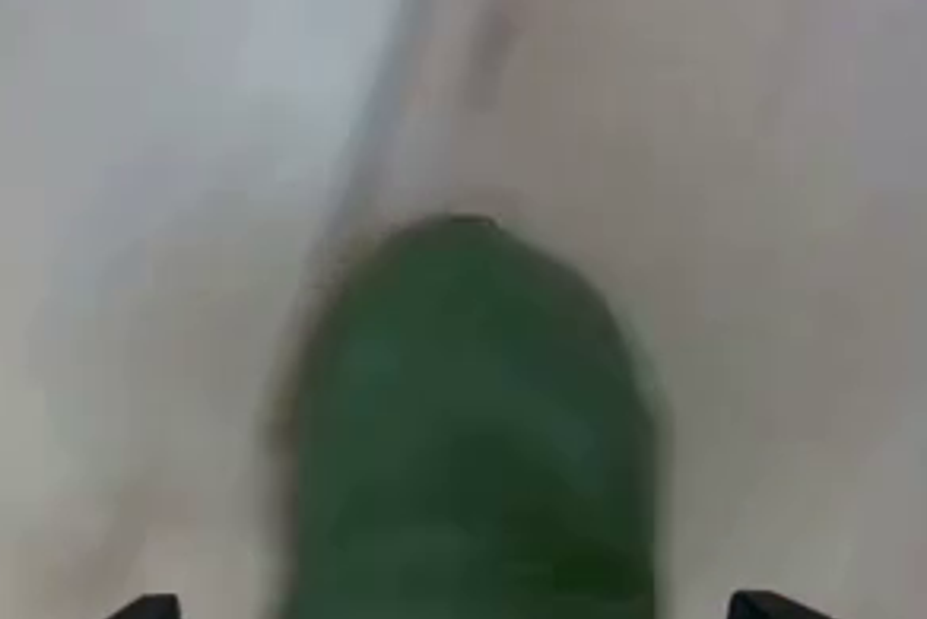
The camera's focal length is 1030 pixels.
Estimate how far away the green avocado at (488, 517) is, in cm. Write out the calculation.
True size ~ 4.1 cm
Edges: (290, 517), (655, 517)
Size in the image = 655 - 290 = 365 px
Distance from the camera = focal length * true size / size in the image = 1030 * 4.1 / 365 = 11.6 cm
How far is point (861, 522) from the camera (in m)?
0.145
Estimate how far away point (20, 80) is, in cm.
13.8
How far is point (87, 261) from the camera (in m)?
0.146
